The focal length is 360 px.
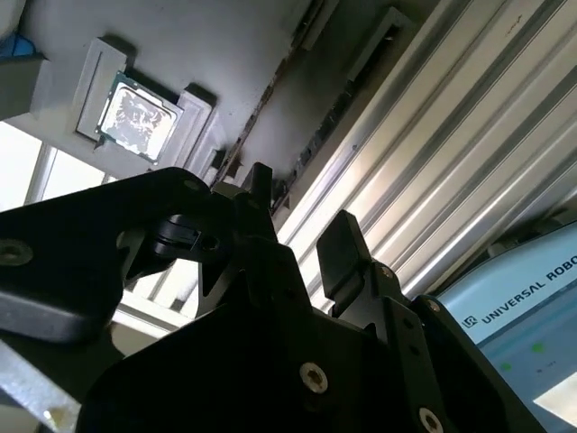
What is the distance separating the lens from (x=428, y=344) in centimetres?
10.0

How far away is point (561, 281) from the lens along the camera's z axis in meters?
0.225

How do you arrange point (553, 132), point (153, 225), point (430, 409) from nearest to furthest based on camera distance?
point (430, 409)
point (153, 225)
point (553, 132)

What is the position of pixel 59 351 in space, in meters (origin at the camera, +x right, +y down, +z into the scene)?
(-0.040, 0.024, 0.062)

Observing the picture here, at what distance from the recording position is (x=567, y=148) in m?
0.217

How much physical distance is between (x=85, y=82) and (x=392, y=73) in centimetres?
16.4

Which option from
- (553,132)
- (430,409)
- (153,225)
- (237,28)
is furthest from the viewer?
(553,132)

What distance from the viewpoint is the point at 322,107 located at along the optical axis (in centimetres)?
19.7

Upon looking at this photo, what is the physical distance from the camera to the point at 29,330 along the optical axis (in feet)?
0.198

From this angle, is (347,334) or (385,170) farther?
(385,170)

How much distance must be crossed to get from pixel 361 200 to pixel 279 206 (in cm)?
6.2

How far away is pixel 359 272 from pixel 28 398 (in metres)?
0.091

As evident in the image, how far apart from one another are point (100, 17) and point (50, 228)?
0.502 ft

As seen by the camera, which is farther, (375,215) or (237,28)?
(375,215)

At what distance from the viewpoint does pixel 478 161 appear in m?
0.221

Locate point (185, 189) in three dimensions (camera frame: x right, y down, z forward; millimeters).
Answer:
(-30, -8, 103)

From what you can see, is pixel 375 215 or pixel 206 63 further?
pixel 375 215

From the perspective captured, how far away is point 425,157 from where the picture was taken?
0.220 metres

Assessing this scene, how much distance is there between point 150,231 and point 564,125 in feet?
0.788

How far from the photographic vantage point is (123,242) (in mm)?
81

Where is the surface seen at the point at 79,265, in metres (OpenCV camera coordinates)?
(-0.040, 0.010, 0.068)

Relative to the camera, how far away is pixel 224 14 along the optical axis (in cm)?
17.6

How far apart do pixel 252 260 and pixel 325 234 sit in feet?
0.211
